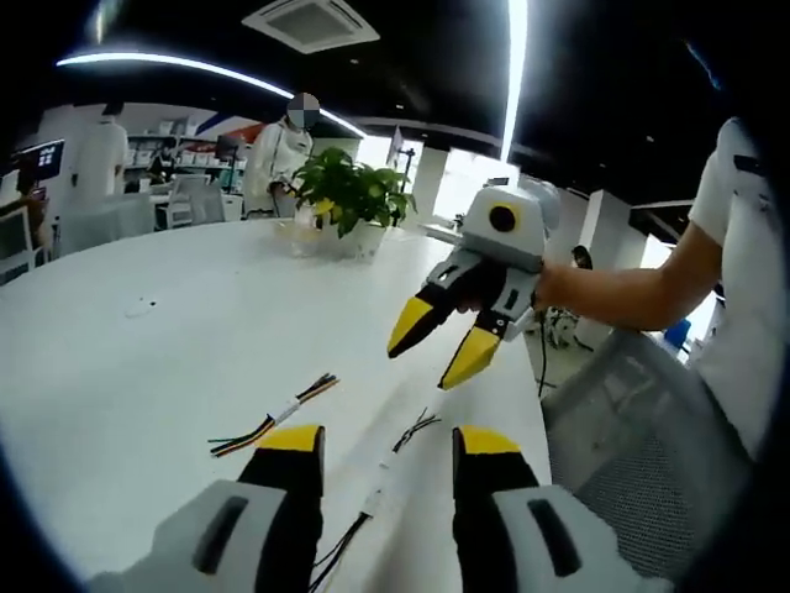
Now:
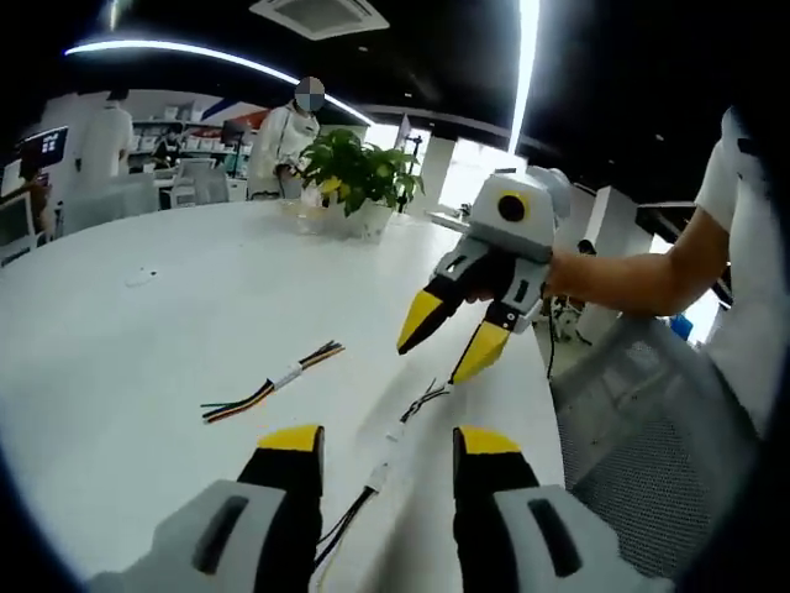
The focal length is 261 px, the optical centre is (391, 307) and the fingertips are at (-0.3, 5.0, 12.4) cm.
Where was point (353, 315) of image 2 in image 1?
[346, 339]
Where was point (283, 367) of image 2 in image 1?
[281, 402]
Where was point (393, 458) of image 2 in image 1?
[385, 485]
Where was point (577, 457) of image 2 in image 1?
[564, 475]
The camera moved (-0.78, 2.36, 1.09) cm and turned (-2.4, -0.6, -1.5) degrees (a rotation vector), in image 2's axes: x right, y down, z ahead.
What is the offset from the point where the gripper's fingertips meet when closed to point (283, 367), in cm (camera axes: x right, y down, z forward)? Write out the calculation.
Match in image 1: (281, 402)
Lens distortion: too large to triangulate
Estimated depth ≈ 21.3 cm
Right of the camera ≈ -9.6 cm
Down from the camera ≈ 5.3 cm
From the fingertips = (right, down, depth) − fingertips = (-9.6, 5.3, 21.3) − (-0.3, 5.0, 12.4) = (-9.3, 0.3, 8.9) cm
Would the fingertips close on that exact spot? no
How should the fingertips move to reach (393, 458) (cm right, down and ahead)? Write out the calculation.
Match in image 1: (385, 485)
Lens distortion: too large to triangulate
Estimated depth ≈ 16.8 cm
Right of the camera ≈ 0.1 cm
Down from the camera ≈ 11.0 cm
From the fingertips = (right, down, depth) − fingertips = (0.1, 11.0, 16.8) − (-0.3, 5.0, 12.4) = (0.4, 6.0, 4.4) cm
Would the fingertips close on that exact spot? no
